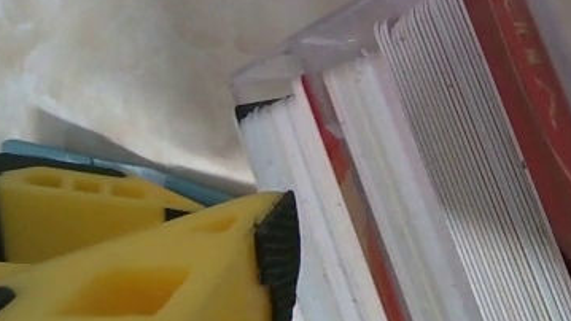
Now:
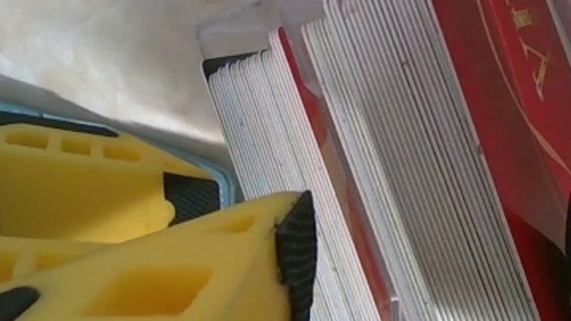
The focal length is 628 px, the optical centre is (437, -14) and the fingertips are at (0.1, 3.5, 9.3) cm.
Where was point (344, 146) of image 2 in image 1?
[363, 182]
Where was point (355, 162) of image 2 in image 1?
[374, 196]
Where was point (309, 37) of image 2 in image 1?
[331, 82]
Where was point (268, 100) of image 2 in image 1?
[292, 142]
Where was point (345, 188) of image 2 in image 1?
[364, 222]
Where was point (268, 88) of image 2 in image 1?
[292, 130]
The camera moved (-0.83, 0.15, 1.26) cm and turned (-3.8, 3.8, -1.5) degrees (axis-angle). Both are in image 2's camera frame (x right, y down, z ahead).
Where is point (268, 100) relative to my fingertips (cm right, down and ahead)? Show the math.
Match in image 1: (292, 142)
Lens distortion: small
Without the rotation = (292, 142) rotated by (3.8, -3.8, 1.5) degrees = (246, 96)
Parallax in x = 246 - 268 = -22 px
Pixels from centre = 246 - 437 = -191 px
Depth = (focal length · move right - pixels from centre · move ahead) / parallax = (628 · (-0.83) - (-191) · 1.26) / (-22) = (-521.24 - (-240.66)) / (-22) = -280.58 / (-22) = 12.8 cm
Right of the camera = (x - centre x) · depth / focal length = (268 - 437) · 12.8 / 628 = -3.4 cm
Down from the camera = (y - centre y) · depth / focal length = (100 - (-14)) · 12.8 / 628 = 2.3 cm
Offset = (right, down, depth) - fingertips = (-3.4, 2.3, 12.8) - (0.1, 3.5, 9.3) = (-3.5, -1.2, 3.5) cm
Between the fingers? no
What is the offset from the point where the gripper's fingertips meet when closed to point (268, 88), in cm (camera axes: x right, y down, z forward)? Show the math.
Match in image 1: (292, 130)
Lens distortion: small
Without the rotation = (292, 130) rotated by (3.8, -3.8, 1.5) degrees = (246, 85)
Parallax in x = 246 - 268 = -22 px
Pixels from centre = 246 - 437 = -191 px
Depth = (focal length · move right - pixels from centre · move ahead) / parallax = (628 · (-0.83) - (-191) · 1.26) / (-22) = (-521.24 - (-240.66)) / (-22) = -280.58 / (-22) = 12.8 cm
Right of the camera = (x - centre x) · depth / focal length = (268 - 437) · 12.8 / 628 = -3.4 cm
Down from the camera = (y - centre y) · depth / focal length = (88 - (-14)) · 12.8 / 628 = 2.1 cm
Offset = (right, down, depth) - fingertips = (-3.4, 2.1, 12.8) - (0.1, 3.5, 9.3) = (-3.5, -1.4, 3.5) cm
Between the fingers? no
